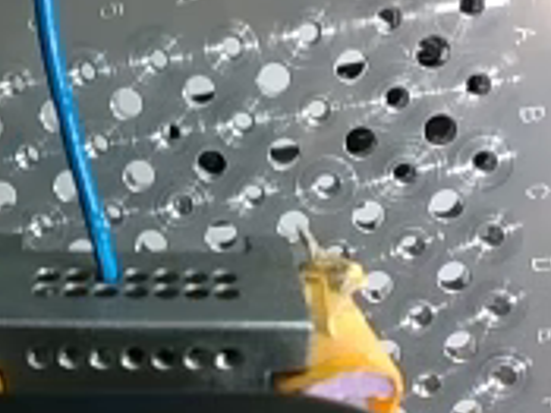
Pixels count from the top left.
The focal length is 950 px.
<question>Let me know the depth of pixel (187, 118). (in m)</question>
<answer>That's 0.278 meters.</answer>
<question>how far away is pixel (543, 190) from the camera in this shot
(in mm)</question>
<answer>I'd say 281 millimeters.</answer>
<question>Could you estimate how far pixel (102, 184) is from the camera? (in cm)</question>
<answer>It's about 28.1 centimeters away.</answer>
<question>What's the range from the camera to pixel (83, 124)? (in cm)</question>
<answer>Close to 27.8 centimeters.</answer>
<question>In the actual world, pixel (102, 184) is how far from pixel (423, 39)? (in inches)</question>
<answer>Best guess: 3.9 inches.</answer>
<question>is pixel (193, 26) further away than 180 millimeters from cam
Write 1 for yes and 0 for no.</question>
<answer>1</answer>
